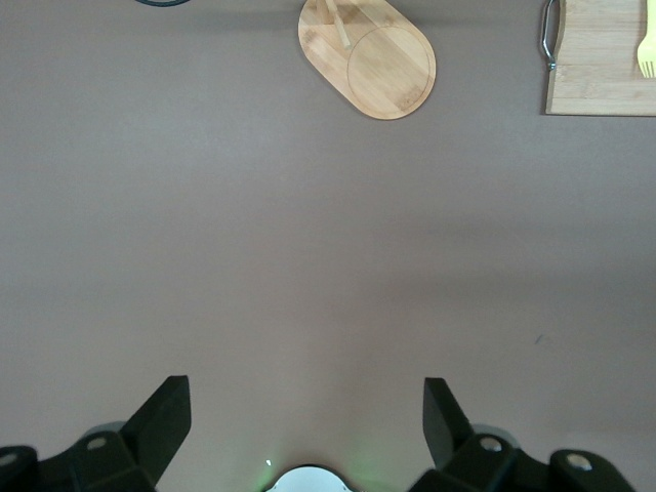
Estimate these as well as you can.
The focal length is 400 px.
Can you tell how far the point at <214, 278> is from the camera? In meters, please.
I'd say 0.652 meters.
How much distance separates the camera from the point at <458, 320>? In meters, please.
Estimated at 0.655 meters.
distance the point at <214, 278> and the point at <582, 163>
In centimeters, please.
60.5 centimeters
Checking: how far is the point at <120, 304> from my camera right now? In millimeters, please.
Somewhere near 665 millimeters.
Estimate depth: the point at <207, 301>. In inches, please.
I'd say 26.0 inches.
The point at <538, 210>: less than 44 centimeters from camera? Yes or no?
No
